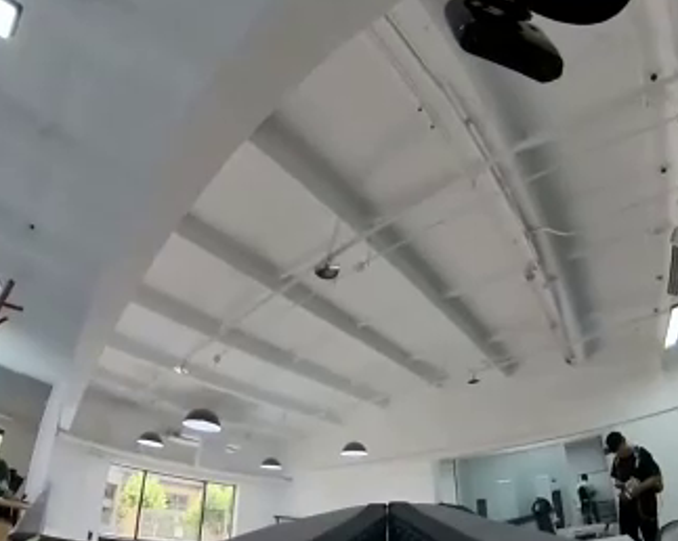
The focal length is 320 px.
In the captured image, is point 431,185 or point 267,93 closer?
point 267,93

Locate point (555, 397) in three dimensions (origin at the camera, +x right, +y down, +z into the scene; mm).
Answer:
(3668, 2014, 4292)

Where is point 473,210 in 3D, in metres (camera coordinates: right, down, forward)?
(1.249, -0.610, 2.902)

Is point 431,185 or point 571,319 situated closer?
point 431,185

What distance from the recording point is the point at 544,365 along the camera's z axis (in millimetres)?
4701

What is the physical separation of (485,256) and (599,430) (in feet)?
11.71

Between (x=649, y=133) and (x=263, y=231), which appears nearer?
(x=649, y=133)

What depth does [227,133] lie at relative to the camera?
1032 mm

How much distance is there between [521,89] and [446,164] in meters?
0.85

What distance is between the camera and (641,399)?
3310 millimetres

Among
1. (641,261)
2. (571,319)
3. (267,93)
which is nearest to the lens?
(267,93)

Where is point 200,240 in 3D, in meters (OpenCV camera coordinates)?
(-1.491, -0.364, 3.441)

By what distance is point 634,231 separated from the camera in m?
2.50

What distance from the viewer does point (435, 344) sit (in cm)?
494.2

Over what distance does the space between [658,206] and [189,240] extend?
4723 millimetres

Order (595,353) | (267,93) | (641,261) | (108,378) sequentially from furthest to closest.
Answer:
(108,378) → (595,353) → (641,261) → (267,93)

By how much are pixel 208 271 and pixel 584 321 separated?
5.17 m

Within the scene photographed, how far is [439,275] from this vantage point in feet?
11.96

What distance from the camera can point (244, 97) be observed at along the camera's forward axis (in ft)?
3.09

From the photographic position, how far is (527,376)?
15.725ft

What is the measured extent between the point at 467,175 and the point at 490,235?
1.00 meters

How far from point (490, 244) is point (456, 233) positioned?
0.40 meters

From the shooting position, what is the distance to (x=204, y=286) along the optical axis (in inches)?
163.40
